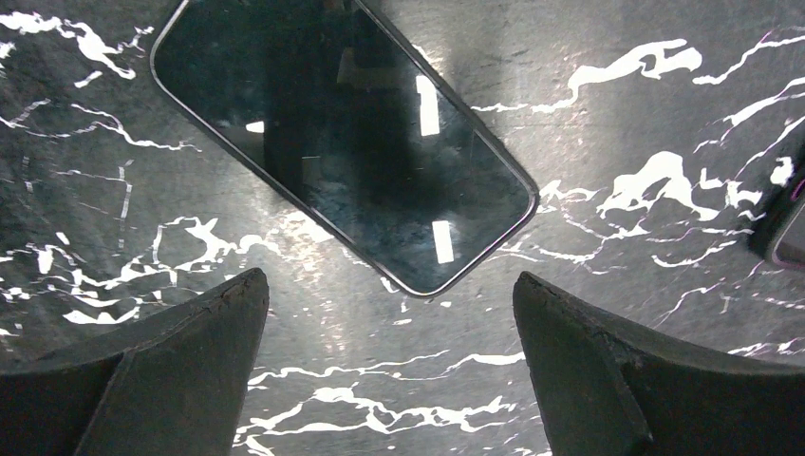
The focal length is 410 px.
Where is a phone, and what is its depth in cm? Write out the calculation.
Pixel: (297, 76)
Endpoints: (281, 193), (412, 47)
Size in the image = √((412 − 281)² + (193 − 47)²) = 196 px
Actual size ≈ 7.4 cm
Distance from the camera = focal length × actual size / size in the image = 410 × 7.4 / 196 = 15.5 cm
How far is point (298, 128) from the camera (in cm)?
15.4
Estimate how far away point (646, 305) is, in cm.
21.4
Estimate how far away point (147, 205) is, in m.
0.176
